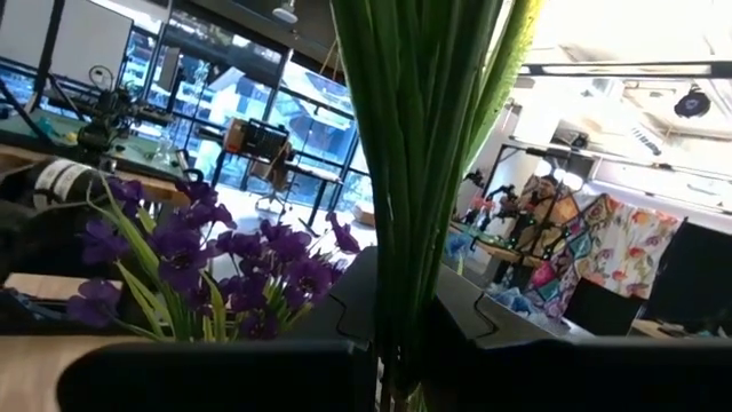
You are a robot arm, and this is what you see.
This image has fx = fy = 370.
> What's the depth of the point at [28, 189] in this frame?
~0.345 meters
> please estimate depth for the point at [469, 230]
~3.843 meters
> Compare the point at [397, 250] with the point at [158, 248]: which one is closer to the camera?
the point at [397, 250]
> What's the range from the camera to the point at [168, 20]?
~3.988 meters
